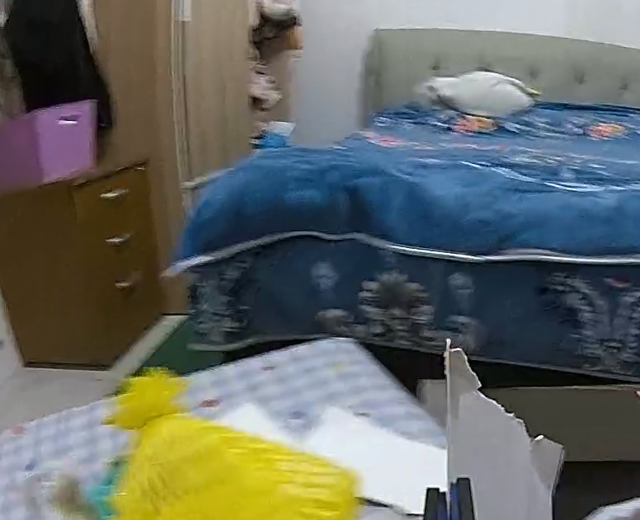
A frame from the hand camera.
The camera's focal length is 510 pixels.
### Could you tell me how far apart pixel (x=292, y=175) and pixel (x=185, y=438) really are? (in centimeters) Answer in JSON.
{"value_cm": 44.8}

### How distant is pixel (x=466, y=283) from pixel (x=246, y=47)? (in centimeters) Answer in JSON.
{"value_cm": 179.4}

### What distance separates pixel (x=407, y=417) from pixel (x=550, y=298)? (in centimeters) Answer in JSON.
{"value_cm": 29.9}

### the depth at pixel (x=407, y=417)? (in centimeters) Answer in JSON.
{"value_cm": 44.4}

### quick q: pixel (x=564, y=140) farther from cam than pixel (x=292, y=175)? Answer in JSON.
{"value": true}

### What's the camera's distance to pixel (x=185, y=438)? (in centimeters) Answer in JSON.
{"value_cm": 27.8}

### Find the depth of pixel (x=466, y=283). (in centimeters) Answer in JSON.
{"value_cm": 64.1}

